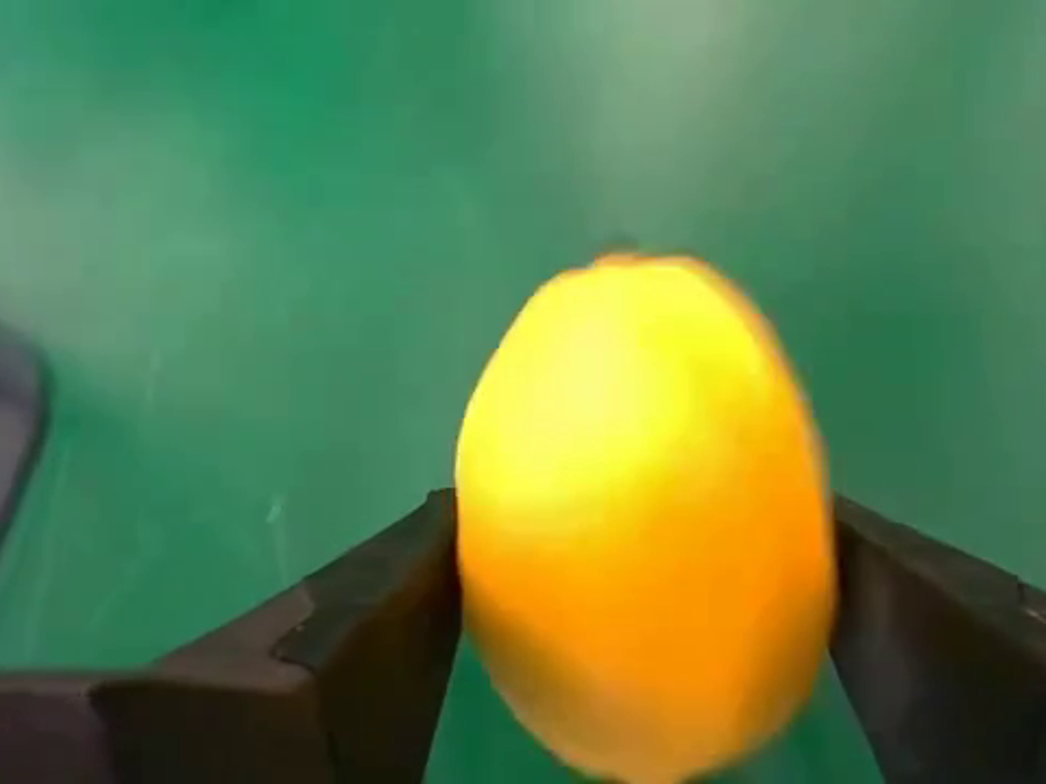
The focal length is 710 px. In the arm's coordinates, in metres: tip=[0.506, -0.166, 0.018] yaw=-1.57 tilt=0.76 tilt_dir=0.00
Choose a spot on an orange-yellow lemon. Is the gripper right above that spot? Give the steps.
Orange-yellow lemon: pixel (648, 554)
Where the gripper would land: (639, 521)
Gap right in the picture ≈ -0.001 m
Gap up in the picture ≈ -0.010 m
Picture right, in the arm's axes = (cos(yaw), sin(yaw)) = (cos(-1.57), sin(-1.57)) = (0.001, -1.000)
Picture up, in the arm's axes = (-sin(yaw), cos(yaw)) = (1.000, 0.001)
Move = gap right × picture right + gap up × picture up = -0.001 × (0.001, -1.000) + (-0.010) × (1.000, 0.001) = (-0.010, 0.001) m
New position = tip + move = (0.506, -0.166) + (-0.010, 0.001) = (0.496, -0.165) m
Distance to move = √((-0.010)² + 0.001²) = 0.010 m
Lined up (within 0.02 m)? 0.010 < 0.02, so yes
